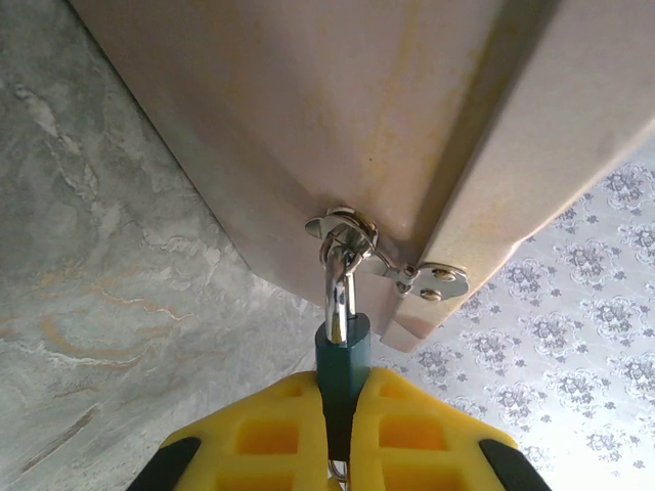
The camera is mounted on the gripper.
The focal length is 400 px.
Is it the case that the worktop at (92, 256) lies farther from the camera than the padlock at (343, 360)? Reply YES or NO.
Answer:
YES.
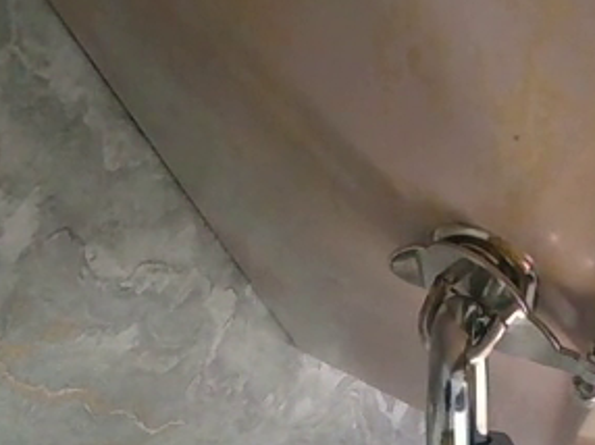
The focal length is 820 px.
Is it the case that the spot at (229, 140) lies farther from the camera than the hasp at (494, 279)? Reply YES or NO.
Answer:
YES.
